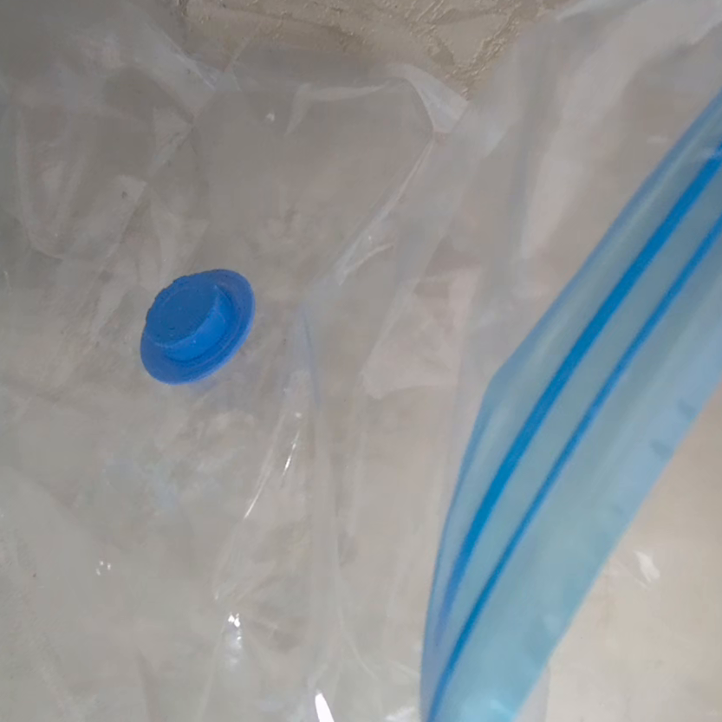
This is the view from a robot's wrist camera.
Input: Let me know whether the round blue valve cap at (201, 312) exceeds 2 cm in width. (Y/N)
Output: Y.
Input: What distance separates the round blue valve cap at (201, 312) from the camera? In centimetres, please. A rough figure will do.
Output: 26 cm.
